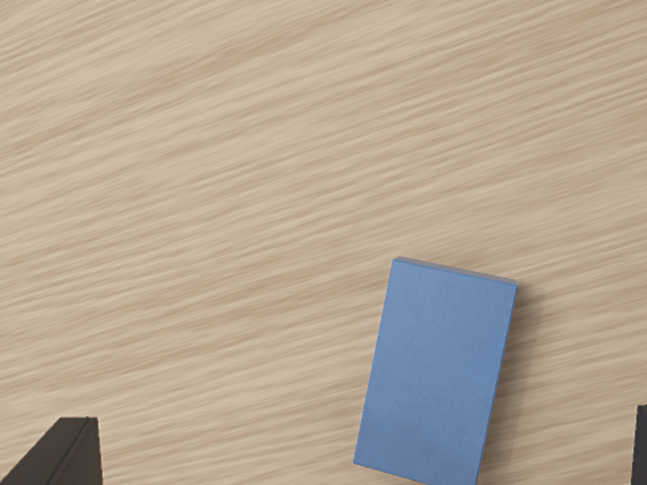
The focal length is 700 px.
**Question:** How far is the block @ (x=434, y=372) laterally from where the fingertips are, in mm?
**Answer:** Right: 19 millimeters

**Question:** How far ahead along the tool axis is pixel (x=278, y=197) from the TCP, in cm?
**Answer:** 7.4 centimeters

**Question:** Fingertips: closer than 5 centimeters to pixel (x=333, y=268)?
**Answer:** No

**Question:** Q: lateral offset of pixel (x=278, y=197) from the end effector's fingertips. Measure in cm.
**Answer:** Left: 1.5 centimeters

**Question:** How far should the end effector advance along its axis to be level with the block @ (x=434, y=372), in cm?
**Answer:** 4.4 centimeters

